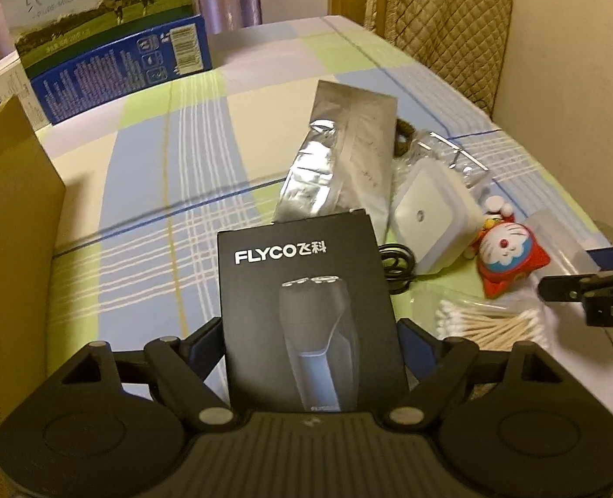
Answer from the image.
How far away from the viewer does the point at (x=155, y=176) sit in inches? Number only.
11.4

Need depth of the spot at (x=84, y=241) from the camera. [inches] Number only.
9.8

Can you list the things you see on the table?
There is a black FLYCO box, a silver foil packet, a white rounded object with a black cord, a small red and blue figure, a bag of cotton swabs, and some cardboard boxes.

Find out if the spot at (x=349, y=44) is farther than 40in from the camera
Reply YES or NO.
NO

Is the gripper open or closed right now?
The gripper is open, with its fingers spread on either side of a black box.

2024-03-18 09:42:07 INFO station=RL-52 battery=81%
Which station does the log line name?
RL-52

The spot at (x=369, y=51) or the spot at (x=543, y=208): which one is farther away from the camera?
spot at (x=369, y=51)

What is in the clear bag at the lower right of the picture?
Cotton swabs

